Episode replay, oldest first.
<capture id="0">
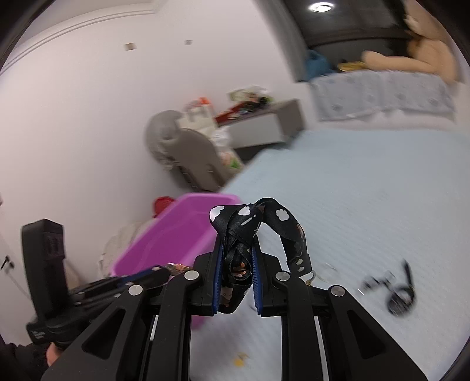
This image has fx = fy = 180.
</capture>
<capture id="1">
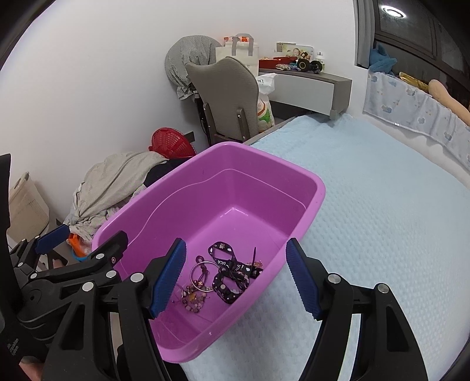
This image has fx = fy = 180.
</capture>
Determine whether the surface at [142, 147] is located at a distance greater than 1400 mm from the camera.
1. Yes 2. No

2

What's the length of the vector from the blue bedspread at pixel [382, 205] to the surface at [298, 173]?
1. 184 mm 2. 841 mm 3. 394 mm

3

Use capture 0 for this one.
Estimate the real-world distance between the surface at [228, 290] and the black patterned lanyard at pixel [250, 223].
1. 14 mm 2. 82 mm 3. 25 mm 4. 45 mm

4

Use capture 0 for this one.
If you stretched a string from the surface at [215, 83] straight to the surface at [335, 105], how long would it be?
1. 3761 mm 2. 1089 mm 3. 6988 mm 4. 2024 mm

2

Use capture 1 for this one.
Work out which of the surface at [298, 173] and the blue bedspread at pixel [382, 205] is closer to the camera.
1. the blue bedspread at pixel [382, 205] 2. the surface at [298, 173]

2

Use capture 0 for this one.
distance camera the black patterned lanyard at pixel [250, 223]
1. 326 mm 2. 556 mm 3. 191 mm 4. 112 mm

4

